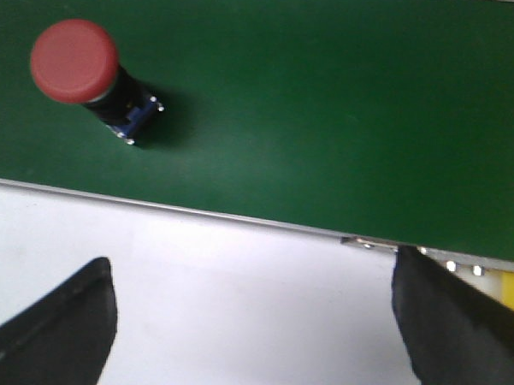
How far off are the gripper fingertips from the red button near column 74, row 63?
0.123 meters
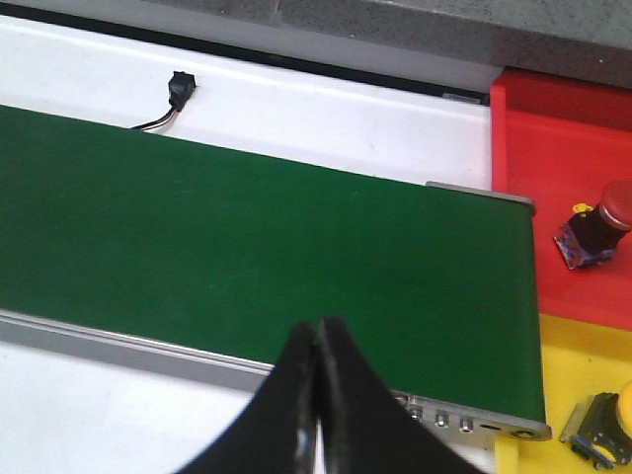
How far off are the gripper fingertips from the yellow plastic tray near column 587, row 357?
0.319 meters
